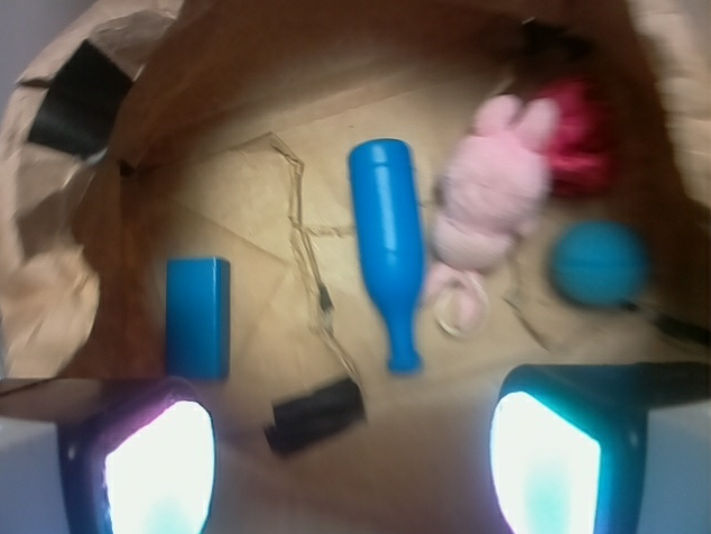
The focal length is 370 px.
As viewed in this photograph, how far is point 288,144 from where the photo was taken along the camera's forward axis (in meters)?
0.22

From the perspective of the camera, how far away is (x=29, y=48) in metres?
0.23

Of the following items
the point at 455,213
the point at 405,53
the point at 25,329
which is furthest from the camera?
the point at 405,53

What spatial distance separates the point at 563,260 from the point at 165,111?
0.22 m

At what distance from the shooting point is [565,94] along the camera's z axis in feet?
0.52

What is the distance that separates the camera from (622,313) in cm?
19.0

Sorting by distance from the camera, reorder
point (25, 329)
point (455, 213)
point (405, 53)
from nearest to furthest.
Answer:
point (25, 329)
point (455, 213)
point (405, 53)

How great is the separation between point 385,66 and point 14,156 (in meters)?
0.18

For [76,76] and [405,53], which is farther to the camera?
[405,53]

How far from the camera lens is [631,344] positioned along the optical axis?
7.40 inches

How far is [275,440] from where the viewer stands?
20.0cm

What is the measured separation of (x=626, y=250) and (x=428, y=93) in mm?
132

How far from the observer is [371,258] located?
175 millimetres

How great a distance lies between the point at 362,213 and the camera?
17.8 cm

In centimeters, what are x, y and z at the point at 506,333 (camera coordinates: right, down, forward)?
(8.0, 3.5, 19.7)

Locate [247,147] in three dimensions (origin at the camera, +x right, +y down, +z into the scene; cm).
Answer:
(-6.4, -7.1, 21.8)

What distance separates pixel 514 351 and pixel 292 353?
11.9 cm

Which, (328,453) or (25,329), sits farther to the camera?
(328,453)

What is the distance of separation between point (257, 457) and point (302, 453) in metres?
0.03

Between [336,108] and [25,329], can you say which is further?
[336,108]

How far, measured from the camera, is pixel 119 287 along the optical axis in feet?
0.62

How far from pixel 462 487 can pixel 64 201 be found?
220mm

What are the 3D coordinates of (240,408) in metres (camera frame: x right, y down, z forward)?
(-0.064, 0.080, 0.202)
